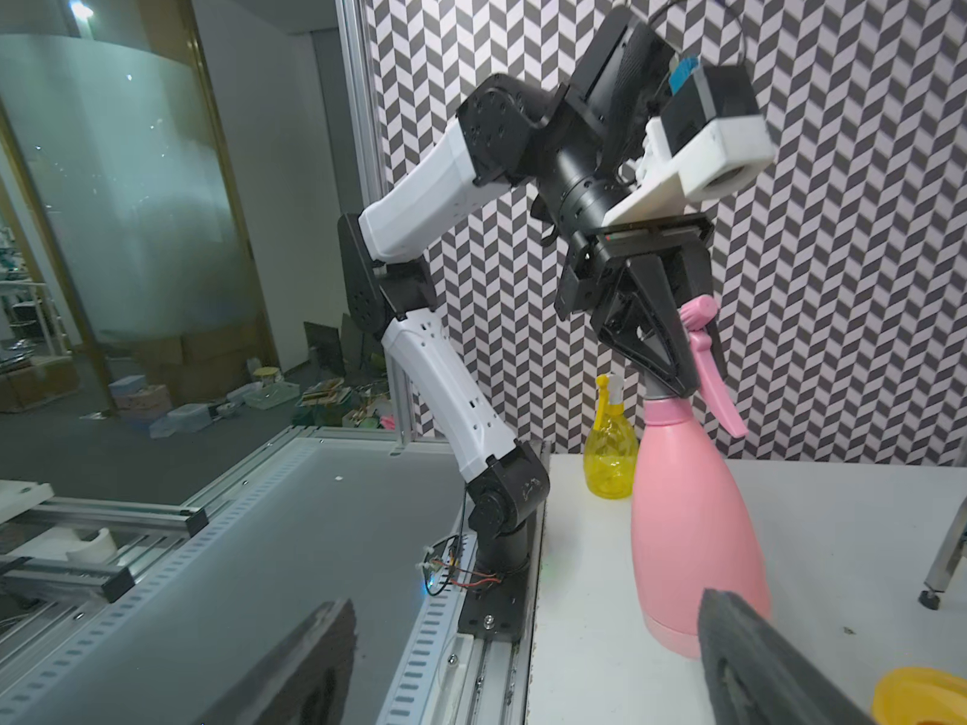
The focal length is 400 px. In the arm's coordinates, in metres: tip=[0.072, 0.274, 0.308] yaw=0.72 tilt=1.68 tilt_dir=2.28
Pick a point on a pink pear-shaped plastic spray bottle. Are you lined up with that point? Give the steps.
Pink pear-shaped plastic spray bottle: at (696, 521)
Going straight down, the gripper lands: below the picture
Gap right in the picture ≈ 0.119 m
Gap up in the picture ≈ 0.130 m
Picture right, in the arm's axes = (cos(yaw), sin(yaw)) = (cos(0.72), sin(0.72)) = (0.752, 0.659)
Picture up, in the arm's axes = (-sin(yaw), cos(yaw)) = (-0.659, 0.752)
Move = gap right × picture right + gap up × picture up = 0.119 × (0.752, 0.659) + 0.130 × (-0.659, 0.752) = (0.004, 0.176) m
New position = tip + move = (0.072, 0.274) + (0.004, 0.176) = (0.076, 0.450) m
Distance to move = √(0.004² + 0.176²) = 0.176 m
Lined up (within 0.02 m)? 0.176 ≥ 0.02, so no
